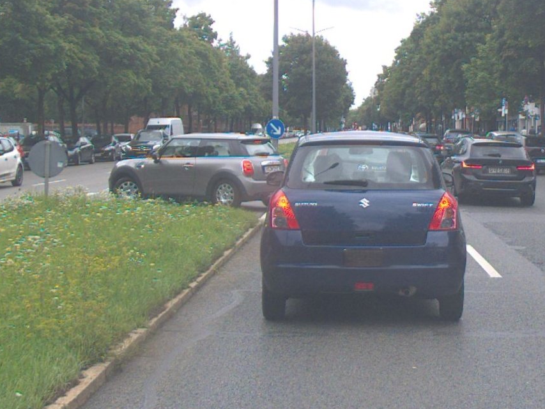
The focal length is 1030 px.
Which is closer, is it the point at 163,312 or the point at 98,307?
the point at 98,307

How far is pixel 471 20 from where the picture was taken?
63832 millimetres

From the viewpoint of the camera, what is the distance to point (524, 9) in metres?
38.4

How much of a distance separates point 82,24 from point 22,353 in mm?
51302

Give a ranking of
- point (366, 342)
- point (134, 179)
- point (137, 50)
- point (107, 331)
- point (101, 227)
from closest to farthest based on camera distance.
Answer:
1. point (107, 331)
2. point (366, 342)
3. point (101, 227)
4. point (134, 179)
5. point (137, 50)

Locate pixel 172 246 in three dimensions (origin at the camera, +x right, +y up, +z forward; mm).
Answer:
(-1019, -406, 10935)

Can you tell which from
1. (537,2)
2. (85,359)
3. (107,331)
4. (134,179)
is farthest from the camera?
(537,2)

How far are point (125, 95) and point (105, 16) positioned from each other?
16179mm

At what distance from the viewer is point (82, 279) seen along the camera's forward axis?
8672 mm

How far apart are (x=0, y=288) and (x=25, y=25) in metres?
40.6

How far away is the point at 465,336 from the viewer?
780 centimetres

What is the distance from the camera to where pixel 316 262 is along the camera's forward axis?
804cm

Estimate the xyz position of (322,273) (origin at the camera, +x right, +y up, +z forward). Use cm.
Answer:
(40, -51, 807)

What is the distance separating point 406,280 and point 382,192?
68cm

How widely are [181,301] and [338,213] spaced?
1.76 meters

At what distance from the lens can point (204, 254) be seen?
10962 mm

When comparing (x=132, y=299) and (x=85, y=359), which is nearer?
(x=85, y=359)

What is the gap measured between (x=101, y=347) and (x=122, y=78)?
186ft

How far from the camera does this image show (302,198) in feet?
26.6

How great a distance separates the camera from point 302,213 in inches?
321

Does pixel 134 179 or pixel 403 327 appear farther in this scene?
pixel 134 179

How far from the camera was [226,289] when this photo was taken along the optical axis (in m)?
10.2

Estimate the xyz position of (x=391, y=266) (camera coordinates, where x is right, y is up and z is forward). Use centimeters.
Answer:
(93, -46, 801)
